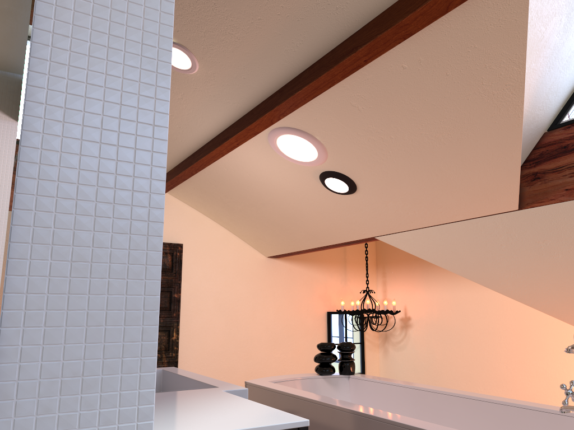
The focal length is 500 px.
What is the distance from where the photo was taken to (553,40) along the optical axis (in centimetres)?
200

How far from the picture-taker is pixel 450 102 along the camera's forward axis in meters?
2.07

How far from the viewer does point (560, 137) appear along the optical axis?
7.65ft

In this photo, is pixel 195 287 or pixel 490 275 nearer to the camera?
pixel 490 275

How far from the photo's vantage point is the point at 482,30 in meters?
1.72

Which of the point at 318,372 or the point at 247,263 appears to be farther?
the point at 247,263

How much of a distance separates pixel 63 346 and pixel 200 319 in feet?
12.4

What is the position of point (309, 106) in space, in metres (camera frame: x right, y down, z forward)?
(0.11, -0.64, 2.45)

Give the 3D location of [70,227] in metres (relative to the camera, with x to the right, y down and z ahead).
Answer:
(-0.24, -0.01, 0.56)

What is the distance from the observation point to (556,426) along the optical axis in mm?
2047

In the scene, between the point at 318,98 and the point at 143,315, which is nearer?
the point at 143,315

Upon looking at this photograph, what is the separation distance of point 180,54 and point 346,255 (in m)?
3.14

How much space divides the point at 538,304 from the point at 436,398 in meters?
0.78

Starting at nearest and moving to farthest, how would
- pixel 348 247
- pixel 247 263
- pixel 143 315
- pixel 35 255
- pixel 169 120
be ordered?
pixel 35 255, pixel 143 315, pixel 169 120, pixel 247 263, pixel 348 247

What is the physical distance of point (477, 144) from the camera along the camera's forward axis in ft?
7.27

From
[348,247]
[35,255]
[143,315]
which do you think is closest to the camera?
[35,255]

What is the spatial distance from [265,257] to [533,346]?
234cm

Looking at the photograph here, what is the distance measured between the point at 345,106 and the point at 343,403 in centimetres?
137

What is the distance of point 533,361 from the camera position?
3.75m

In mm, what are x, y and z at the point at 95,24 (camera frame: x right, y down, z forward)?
(-239, -262, 619)

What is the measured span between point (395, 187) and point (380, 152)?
29cm

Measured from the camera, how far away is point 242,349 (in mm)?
4409

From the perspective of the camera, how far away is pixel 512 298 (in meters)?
2.83
